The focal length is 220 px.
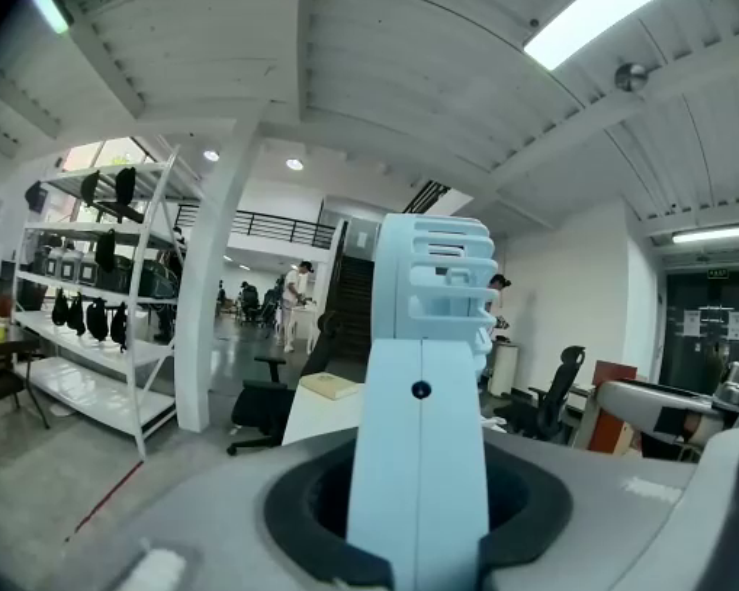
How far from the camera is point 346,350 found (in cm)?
390.7

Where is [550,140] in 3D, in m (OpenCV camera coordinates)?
(1.393, -1.327, 1.206)

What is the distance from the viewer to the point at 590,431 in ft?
3.90

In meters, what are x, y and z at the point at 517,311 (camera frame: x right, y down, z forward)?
(2.163, 0.207, 2.743)

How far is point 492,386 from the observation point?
2441mm

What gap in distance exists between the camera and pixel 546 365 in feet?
6.75

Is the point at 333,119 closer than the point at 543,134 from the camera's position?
No

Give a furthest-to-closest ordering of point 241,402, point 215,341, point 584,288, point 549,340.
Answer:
point 215,341
point 549,340
point 584,288
point 241,402

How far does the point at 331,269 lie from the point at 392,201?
12.829 ft

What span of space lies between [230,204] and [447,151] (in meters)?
2.03

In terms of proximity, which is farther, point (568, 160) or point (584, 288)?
point (584, 288)

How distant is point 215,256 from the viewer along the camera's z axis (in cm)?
157.6

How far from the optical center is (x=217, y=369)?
2.48 metres

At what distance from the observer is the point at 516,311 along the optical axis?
2.77 m

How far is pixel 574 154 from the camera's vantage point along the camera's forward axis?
1.27 m

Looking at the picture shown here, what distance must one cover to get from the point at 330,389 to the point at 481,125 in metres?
2.25

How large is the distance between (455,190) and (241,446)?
353.8cm
